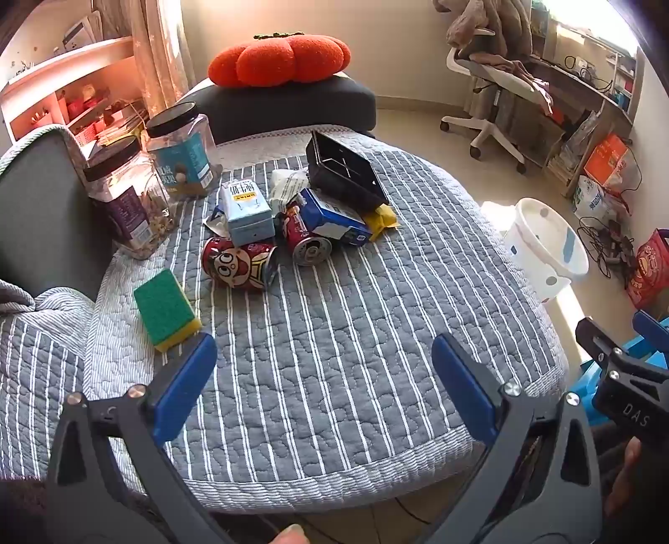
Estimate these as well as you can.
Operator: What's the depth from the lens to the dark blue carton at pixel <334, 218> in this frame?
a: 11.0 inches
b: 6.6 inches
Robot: a
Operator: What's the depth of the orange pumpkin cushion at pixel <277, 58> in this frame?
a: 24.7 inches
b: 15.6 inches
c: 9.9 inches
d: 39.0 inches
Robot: b
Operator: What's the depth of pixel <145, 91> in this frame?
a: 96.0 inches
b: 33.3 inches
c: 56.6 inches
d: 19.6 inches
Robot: b
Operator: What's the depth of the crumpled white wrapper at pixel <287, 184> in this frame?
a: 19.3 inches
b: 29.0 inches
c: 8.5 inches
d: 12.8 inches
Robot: d
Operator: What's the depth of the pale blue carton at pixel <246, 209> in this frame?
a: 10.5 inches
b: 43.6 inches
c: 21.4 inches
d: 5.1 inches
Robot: a
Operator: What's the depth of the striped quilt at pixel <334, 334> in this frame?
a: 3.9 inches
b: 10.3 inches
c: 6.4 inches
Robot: b
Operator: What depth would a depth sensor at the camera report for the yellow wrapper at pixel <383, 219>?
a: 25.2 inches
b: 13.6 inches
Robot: b
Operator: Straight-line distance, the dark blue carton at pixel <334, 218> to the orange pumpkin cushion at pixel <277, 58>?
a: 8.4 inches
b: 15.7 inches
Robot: b
